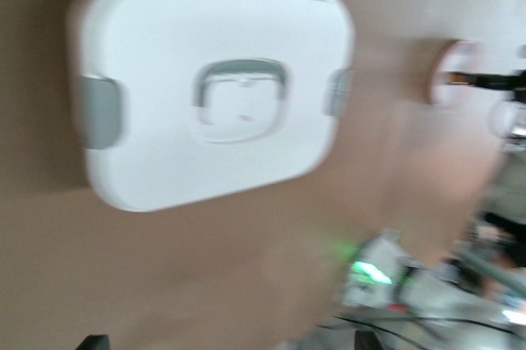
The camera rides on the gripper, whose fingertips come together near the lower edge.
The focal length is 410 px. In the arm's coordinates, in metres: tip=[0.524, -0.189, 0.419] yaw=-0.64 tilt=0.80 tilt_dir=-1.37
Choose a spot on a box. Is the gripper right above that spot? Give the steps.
Box: at (210, 99)
Where the gripper would land: (15, 72)
Gap right in the picture ≈ 0.152 m
Gap up in the picture ≈ -0.023 m
Picture right, in the arm's axes = (cos(yaw), sin(yaw)) = (cos(-0.64), sin(-0.64)) = (0.802, -0.597)
Picture up, in the arm's axes = (-sin(yaw), cos(yaw)) = (0.597, 0.802)
Move = gap right × picture right + gap up × picture up = 0.152 × (0.802, -0.597) + (-0.023) × (0.597, 0.802) = (0.108, -0.109) m
New position = tip + move = (0.524, -0.189) + (0.108, -0.109) = (0.632, -0.298) m
Length of the move = √(0.108² + (-0.109)²) = 0.153 m
Lined up (within 0.02 m)? 0.153 ≥ 0.02, so no
